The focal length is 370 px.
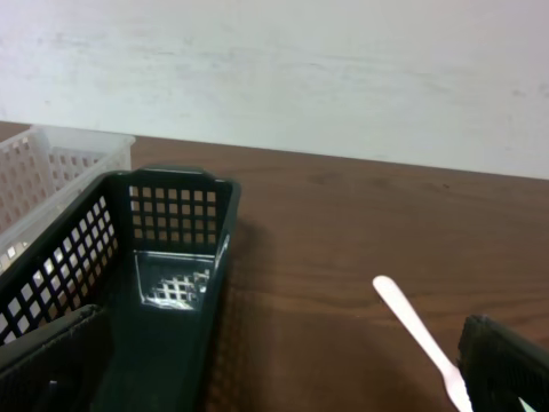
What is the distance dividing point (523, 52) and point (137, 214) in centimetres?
52.8

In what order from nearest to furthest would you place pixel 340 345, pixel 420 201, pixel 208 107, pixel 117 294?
pixel 340 345 < pixel 117 294 < pixel 420 201 < pixel 208 107

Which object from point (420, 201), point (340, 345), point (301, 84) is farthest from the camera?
point (301, 84)

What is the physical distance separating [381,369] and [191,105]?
0.470 meters

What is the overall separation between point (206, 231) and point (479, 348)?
0.318 metres

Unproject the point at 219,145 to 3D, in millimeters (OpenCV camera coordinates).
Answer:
(-92, -100, 622)

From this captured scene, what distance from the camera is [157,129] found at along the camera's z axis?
24.45 inches

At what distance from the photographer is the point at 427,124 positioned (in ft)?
1.818

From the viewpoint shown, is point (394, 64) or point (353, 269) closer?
point (353, 269)

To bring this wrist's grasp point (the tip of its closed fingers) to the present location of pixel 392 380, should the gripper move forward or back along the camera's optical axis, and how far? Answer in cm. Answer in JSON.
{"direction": "forward", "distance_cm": 17.7}

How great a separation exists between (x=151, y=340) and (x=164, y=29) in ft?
1.427

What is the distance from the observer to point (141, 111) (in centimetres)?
60.7

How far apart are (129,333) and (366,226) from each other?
10.99 inches

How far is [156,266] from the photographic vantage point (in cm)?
36.6

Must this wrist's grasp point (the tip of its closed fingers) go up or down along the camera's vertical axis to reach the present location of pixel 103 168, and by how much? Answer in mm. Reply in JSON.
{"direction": "up", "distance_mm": 69}

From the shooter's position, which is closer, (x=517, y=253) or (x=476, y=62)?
(x=517, y=253)

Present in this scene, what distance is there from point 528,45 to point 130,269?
56.0 cm

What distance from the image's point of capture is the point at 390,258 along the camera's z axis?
1.291 feet

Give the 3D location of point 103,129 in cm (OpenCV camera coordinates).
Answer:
(-29.2, -13.0, 63.7)

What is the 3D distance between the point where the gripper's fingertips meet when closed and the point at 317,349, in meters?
0.215

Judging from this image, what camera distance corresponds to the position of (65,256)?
0.941 feet

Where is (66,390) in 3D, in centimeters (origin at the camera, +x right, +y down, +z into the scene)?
(-4.5, 4.0, 8.1)

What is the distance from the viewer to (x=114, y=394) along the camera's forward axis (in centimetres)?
25.4

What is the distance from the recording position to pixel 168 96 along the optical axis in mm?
586

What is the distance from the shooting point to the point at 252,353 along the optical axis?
11.28 inches

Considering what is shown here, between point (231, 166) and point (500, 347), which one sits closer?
point (500, 347)

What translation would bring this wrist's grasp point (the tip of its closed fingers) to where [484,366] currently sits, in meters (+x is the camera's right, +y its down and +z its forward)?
(0.046, 0.002, -0.012)
